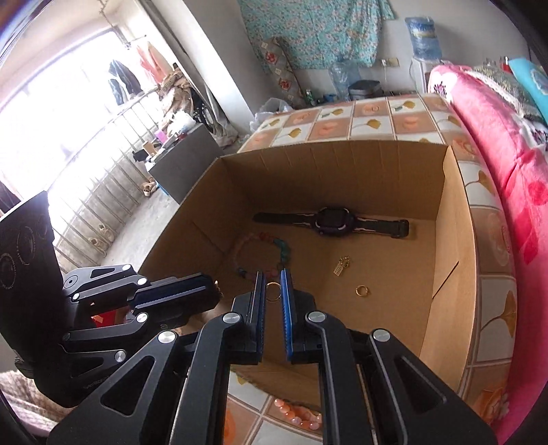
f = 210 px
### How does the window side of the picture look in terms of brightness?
It is very bright and washed out by the daylight coming in.

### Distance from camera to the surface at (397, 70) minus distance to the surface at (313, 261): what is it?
Approximately 93.7 cm.

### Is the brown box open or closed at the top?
Open

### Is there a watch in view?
Yes, a dark one.

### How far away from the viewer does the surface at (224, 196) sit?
Approximately 30.8 cm.

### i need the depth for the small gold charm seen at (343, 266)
Approximately 23.1 cm.

